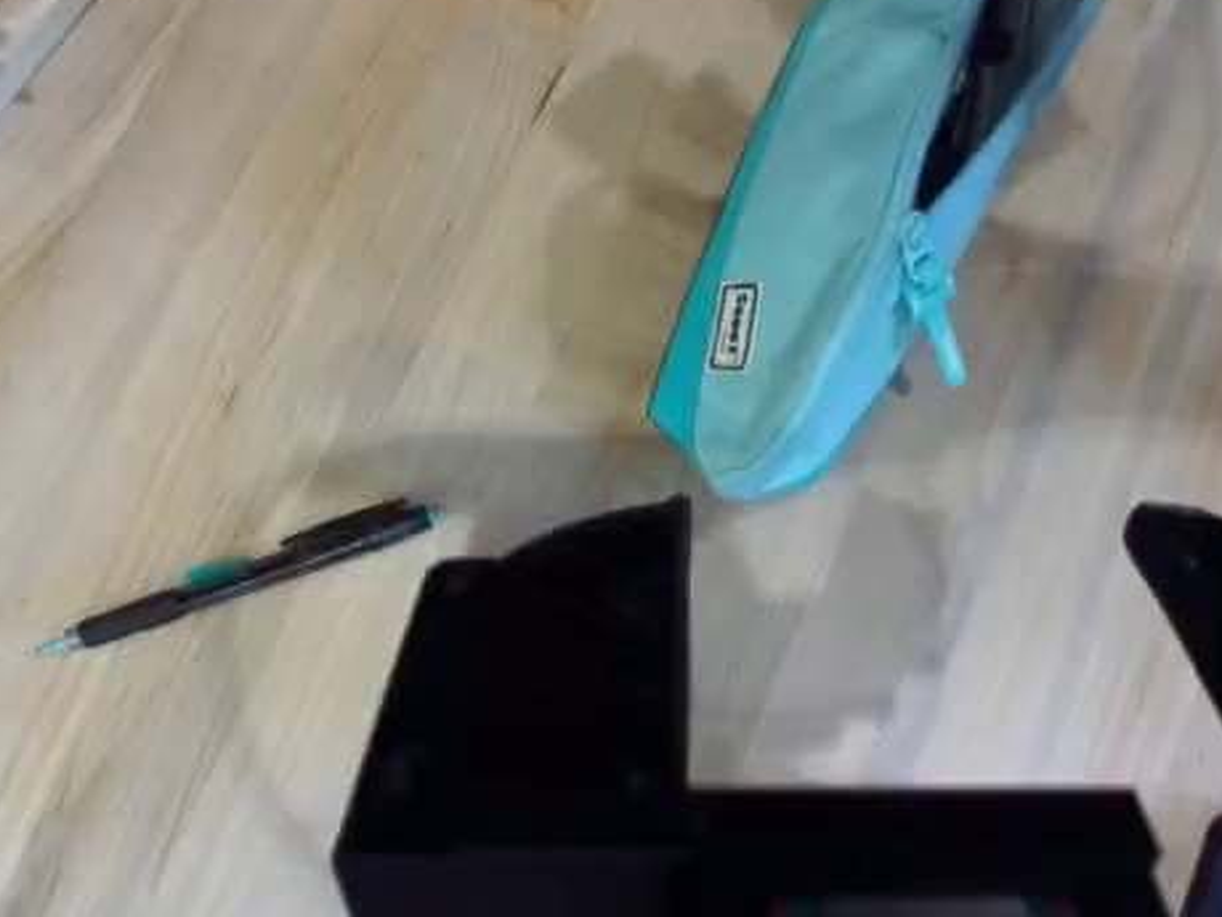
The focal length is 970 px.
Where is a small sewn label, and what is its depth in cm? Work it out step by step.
Location: (739, 293)
Opposite edges: (729, 371), (740, 282)
Apparent size = √((740 − 729)² + (371 − 282)²) = 90 px
Actual size ≈ 3.4 cm
Depth = focal length × actual size / apparent size = 970 × 3.4 / 90 = 36.6 cm
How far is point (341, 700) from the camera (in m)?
0.36
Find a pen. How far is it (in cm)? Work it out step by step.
Location: (378, 527)
Opposite edges: (41, 644), (432, 507)
Apparent size = √((432 − 41)² + (644 − 507)²) = 414 px
Actual size ≈ 14.7 cm
Depth = focal length × actual size / apparent size = 970 × 14.7 / 414 = 34.4 cm
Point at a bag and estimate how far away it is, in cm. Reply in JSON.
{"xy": [933, 49], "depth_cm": 33.2}
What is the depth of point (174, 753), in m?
0.35
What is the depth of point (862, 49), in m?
0.34
